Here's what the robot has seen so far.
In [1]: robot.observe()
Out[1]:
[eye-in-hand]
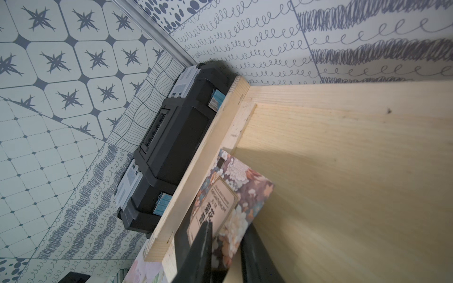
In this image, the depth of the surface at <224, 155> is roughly 13.4 cm.
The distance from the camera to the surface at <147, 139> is 44.2 cm.
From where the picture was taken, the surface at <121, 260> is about 58.5 cm away.
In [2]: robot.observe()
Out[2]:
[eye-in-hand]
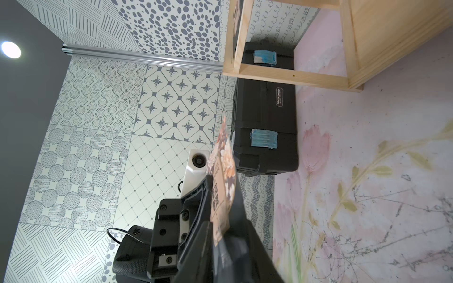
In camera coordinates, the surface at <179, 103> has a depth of 69.1 cm.
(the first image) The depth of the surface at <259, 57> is 31.9 cm.
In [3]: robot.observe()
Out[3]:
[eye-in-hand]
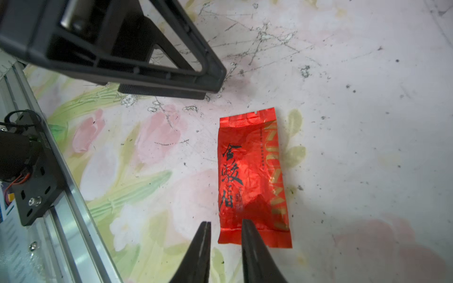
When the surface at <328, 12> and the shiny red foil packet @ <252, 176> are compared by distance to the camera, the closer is the shiny red foil packet @ <252, 176>.
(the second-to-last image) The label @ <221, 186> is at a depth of 10.2 cm.
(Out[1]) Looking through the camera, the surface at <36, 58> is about 35.1 cm away.
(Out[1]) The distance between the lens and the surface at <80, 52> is 38.7 cm.
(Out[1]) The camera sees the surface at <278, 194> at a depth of 10.0 cm.
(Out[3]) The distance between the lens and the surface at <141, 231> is 16.6 cm.
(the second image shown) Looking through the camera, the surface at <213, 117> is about 68.9 cm away.
